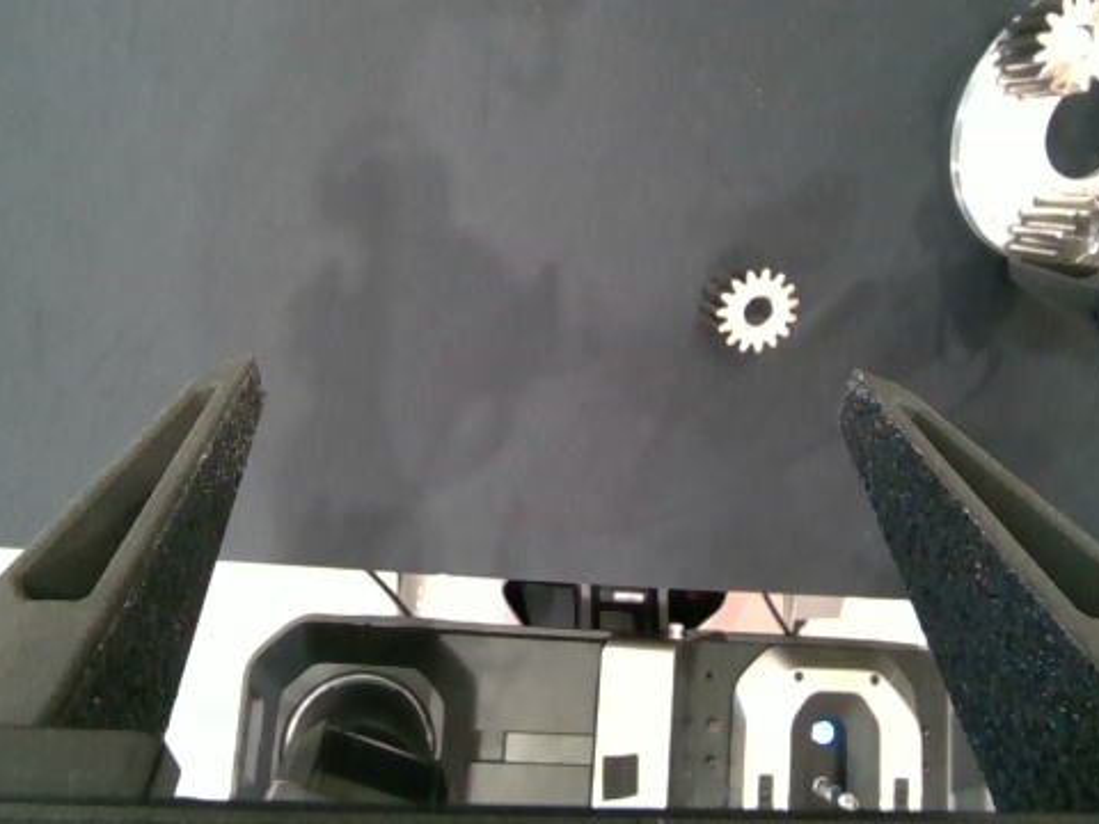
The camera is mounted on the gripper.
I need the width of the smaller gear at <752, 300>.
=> 45 millimetres
